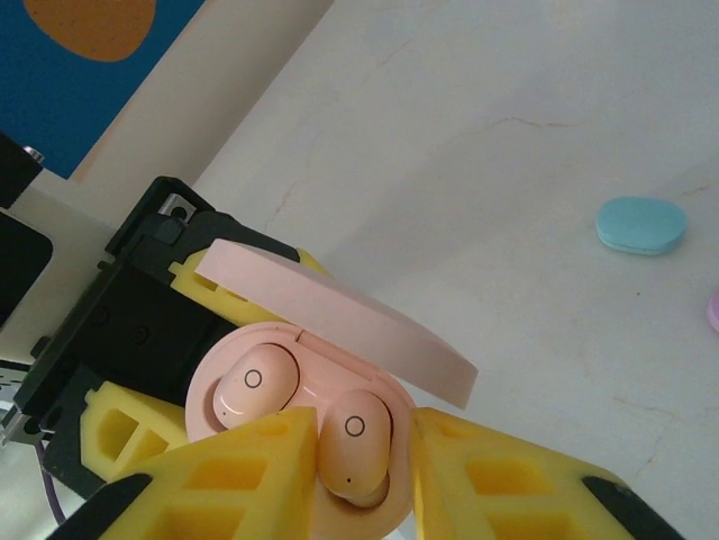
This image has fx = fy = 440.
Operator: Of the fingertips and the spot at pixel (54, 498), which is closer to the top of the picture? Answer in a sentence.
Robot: The fingertips are nearer the top of the picture than the spot at pixel (54, 498).
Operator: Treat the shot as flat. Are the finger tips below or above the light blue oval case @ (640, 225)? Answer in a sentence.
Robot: The finger tips appear below the light blue oval case @ (640, 225) in the shot.
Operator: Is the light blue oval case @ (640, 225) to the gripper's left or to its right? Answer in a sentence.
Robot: Relative to the gripper, the light blue oval case @ (640, 225) is on the right.
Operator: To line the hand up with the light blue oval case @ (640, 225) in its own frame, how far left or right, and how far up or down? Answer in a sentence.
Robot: The sideways and vertical offset from the gripper's axis to the light blue oval case @ (640, 225) is 21.3 cm right and 4.8 cm down.
